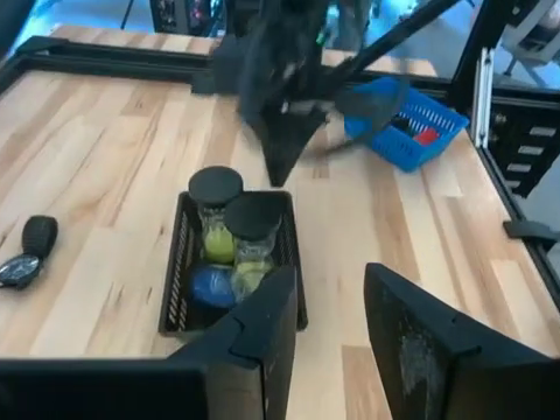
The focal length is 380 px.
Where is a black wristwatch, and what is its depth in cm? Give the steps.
Location: (19, 272)
Opposite edges: (8, 287), (51, 217)
Size in pixels = √((51 - 8)² + (287 - 217)²) = 82 px
Physical size ≈ 7.4 cm
Distance from the camera = focal length · physical size / size in pixels = 380 · 7.4 / 82 = 34.3 cm
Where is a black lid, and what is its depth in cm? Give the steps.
Location: (216, 182)
Opposite edges: (188, 186), (243, 186)
Size in pixels = 243 - 188 = 55 px
Physical size ≈ 4.6 cm
Distance from the camera = focal length · physical size / size in pixels = 380 · 4.6 / 55 = 31.8 cm
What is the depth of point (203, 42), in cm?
72.4
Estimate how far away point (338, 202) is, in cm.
46.9
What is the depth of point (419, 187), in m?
0.504
